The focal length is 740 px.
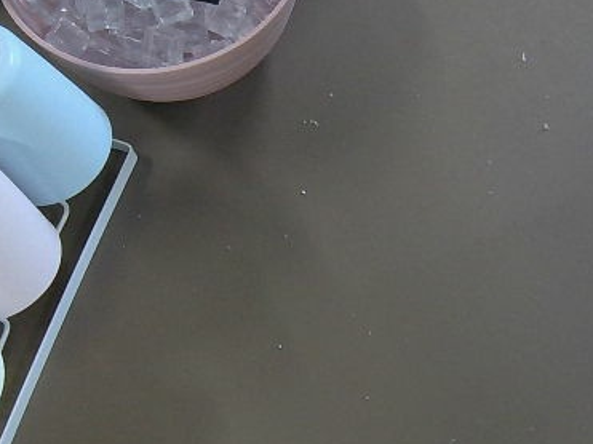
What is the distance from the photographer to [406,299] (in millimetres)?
488

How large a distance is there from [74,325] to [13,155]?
0.451 ft

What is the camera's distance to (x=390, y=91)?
548mm

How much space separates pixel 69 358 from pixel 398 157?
0.260m

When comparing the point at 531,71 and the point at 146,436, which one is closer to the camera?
the point at 146,436

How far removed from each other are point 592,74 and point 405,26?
0.143 metres

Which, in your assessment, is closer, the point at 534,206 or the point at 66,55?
the point at 66,55

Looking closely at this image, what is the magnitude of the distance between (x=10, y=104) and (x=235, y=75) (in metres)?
0.158

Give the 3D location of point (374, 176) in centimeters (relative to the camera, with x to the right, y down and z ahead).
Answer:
(5.5, -3.2, 52.3)

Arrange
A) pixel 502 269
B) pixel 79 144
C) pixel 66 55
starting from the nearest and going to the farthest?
pixel 79 144 → pixel 66 55 → pixel 502 269

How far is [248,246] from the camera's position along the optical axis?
1.668ft

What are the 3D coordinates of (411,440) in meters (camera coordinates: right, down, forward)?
(0.072, 0.137, 0.454)

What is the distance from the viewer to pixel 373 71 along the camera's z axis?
0.555 meters

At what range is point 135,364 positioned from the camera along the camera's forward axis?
1.582ft

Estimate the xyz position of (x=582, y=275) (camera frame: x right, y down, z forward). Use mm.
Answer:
(192, 36, 488)

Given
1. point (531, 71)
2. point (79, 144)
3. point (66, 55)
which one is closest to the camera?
point (79, 144)

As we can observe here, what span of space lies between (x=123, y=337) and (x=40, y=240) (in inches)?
4.18

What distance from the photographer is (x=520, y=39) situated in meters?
0.560

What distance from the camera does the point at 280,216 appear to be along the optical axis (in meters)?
0.516

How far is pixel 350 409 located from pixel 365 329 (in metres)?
0.053

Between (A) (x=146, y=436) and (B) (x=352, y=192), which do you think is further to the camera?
(B) (x=352, y=192)

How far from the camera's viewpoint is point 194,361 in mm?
481

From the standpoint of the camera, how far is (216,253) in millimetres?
508
